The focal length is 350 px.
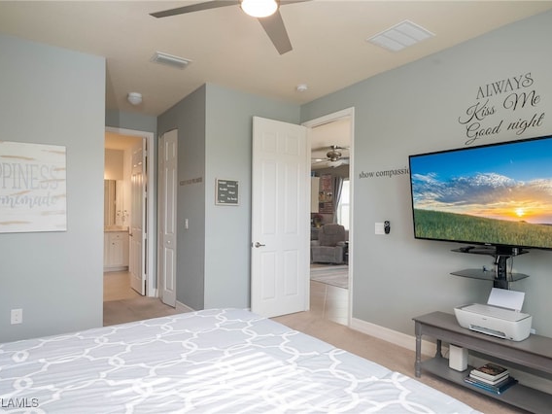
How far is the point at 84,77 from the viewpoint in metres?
3.24

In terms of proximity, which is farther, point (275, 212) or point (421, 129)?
point (275, 212)

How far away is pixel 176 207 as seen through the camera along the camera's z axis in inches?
186

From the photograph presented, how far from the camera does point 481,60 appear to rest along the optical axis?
9.31ft

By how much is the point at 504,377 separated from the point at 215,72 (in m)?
3.60

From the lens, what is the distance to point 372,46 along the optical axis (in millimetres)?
3012

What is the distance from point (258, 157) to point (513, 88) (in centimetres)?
254

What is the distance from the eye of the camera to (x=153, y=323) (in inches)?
80.3

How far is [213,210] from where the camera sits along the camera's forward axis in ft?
13.2

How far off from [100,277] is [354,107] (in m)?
3.10

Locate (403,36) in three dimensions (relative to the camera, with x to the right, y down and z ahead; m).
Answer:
(1.03, -1.37, 2.84)

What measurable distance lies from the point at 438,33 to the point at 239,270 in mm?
3072

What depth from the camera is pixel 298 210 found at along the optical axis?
4550 millimetres

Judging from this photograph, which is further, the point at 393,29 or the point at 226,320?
the point at 393,29

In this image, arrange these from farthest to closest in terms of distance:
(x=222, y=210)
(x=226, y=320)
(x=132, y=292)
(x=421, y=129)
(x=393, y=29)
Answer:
(x=132, y=292)
(x=222, y=210)
(x=421, y=129)
(x=393, y=29)
(x=226, y=320)

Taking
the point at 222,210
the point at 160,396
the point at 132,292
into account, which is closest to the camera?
the point at 160,396

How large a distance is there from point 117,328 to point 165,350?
0.47 m

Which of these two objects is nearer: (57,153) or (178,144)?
(57,153)

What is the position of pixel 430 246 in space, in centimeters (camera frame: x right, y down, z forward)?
(139, 36, 317)

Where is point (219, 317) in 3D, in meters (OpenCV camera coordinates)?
(-0.35, 0.67, 2.16)

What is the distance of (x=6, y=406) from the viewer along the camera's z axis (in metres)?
1.16

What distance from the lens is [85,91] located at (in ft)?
10.6

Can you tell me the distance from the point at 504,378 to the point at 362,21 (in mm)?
2743
